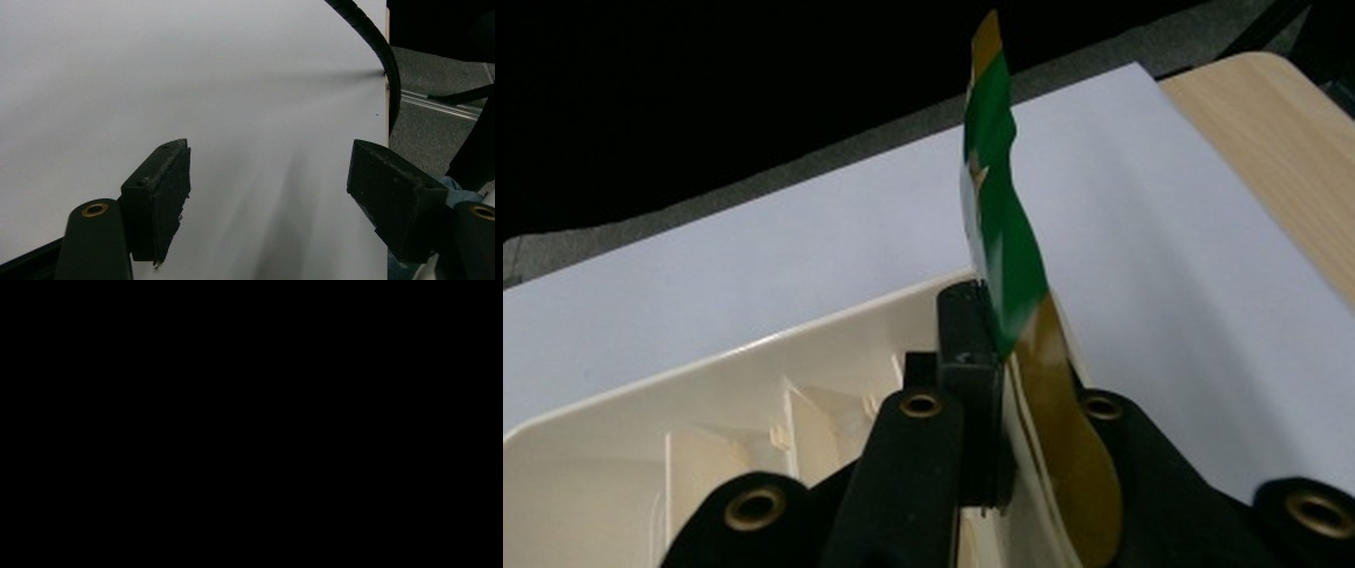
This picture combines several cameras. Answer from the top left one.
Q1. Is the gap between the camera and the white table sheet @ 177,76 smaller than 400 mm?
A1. Yes.

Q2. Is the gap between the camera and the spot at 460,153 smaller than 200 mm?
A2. No.

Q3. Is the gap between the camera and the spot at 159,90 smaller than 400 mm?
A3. Yes.

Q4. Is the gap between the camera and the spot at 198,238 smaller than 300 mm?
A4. Yes.

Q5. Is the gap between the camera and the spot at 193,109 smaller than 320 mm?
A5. Yes.

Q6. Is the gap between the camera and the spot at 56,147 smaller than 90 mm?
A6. No.

